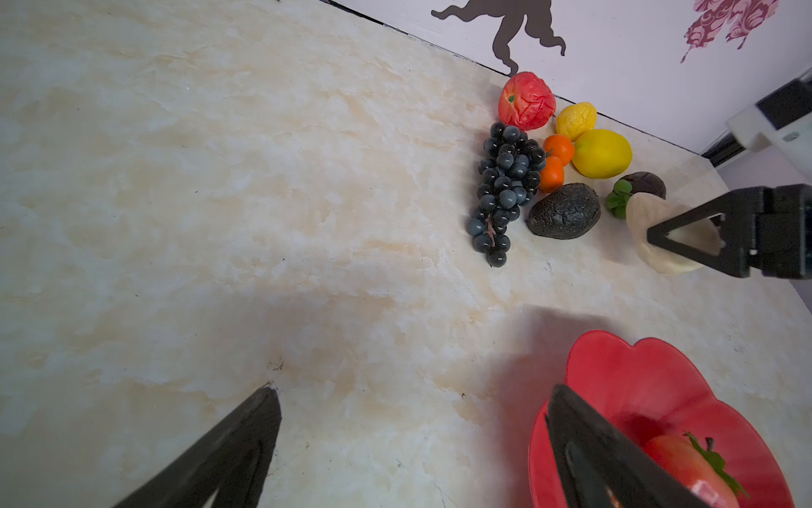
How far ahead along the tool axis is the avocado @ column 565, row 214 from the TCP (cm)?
To be level with the avocado @ column 565, row 214, the gripper must still advance 22.4 cm.
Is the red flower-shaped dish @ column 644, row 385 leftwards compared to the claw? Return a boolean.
False
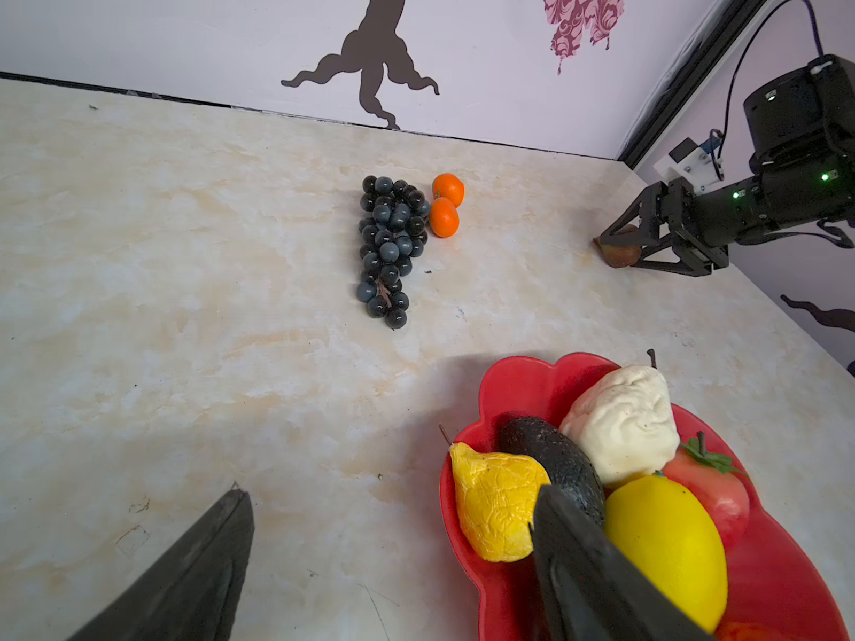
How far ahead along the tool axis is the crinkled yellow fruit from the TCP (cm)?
To be level with the crinkled yellow fruit, the gripper must still advance 7.2 cm.
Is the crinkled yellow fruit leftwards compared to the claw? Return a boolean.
False
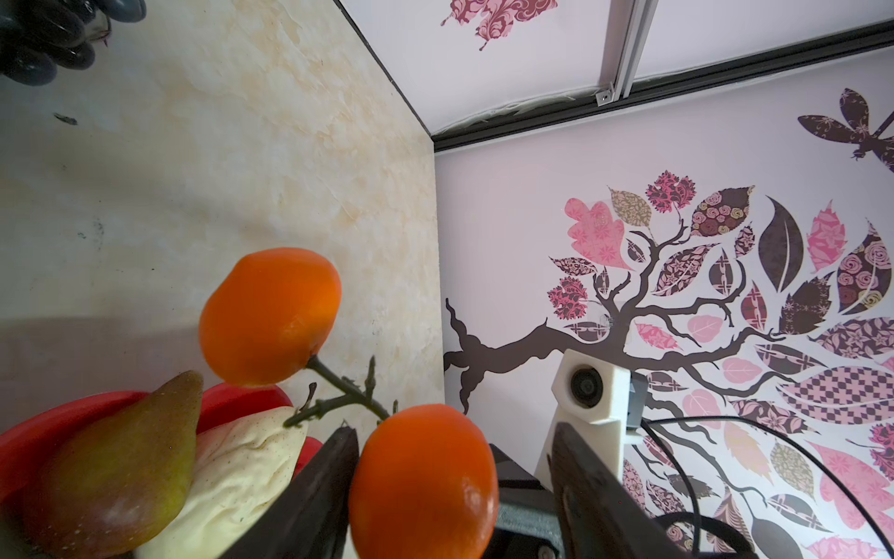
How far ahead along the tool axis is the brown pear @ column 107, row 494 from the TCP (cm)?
To be level with the brown pear, the gripper must still advance 0.8 cm.
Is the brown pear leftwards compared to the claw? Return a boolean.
True
